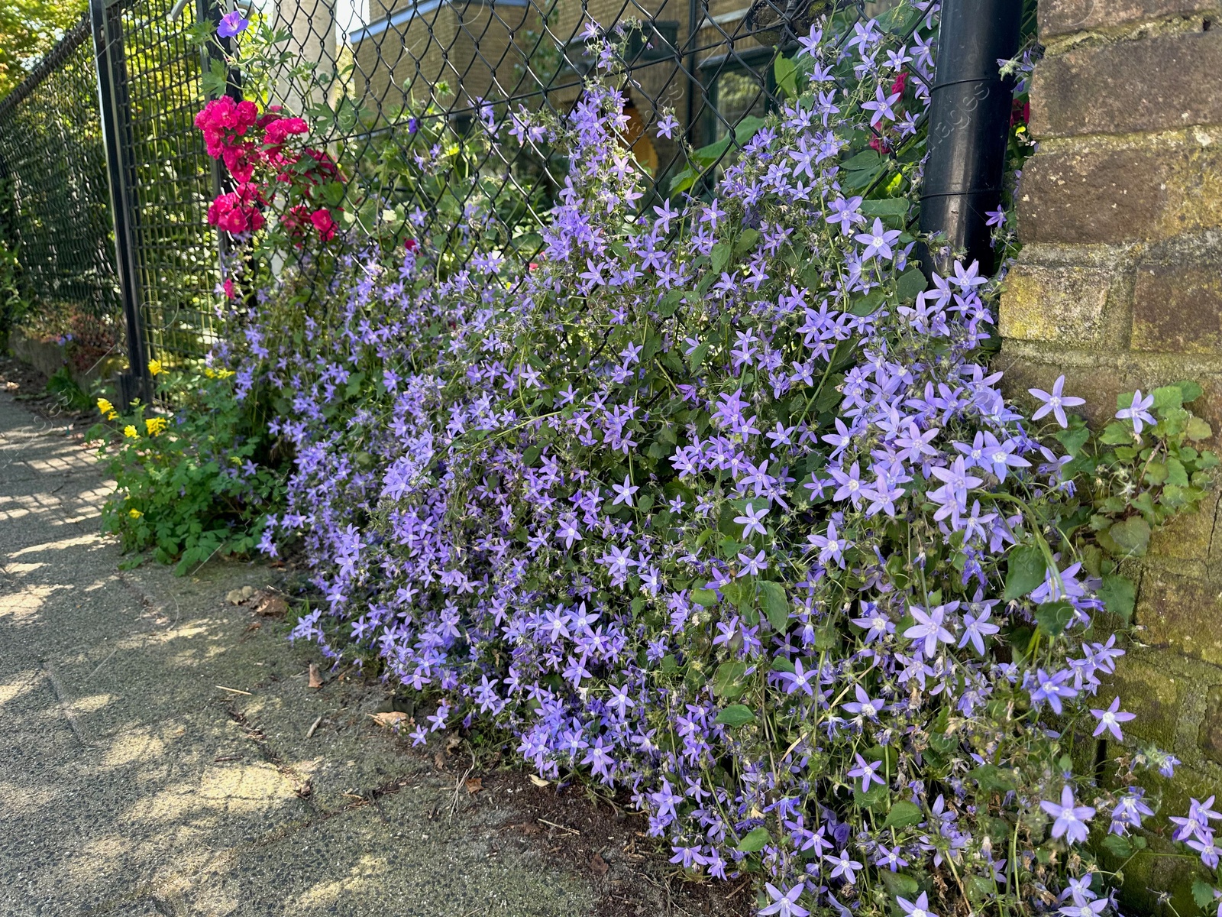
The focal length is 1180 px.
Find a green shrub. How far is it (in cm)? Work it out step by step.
Pixel: (189, 470)
Opposite edges: (182, 572), (195, 372)
Apparent span = sqrt((195 - 182)**2 + (572 - 372)**2) = 200 px
Physical span ~ 31.6 cm
Depth = focal length * physical span / apparent span = 1180 * 31.6 / 200 = 186.4 cm
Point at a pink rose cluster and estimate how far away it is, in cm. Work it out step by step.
Pixel: (266, 170)
Opposite edges: (211, 101), (324, 241)
Apparent span = sqrt((324 - 211)**2 + (241 - 101)**2) = 180 px
Physical span ~ 28.8 cm
Depth = focal length * physical span / apparent span = 1180 * 28.8 / 180 = 188.8 cm
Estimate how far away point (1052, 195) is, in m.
1.043
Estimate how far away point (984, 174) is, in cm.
109.1
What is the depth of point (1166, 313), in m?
1.004
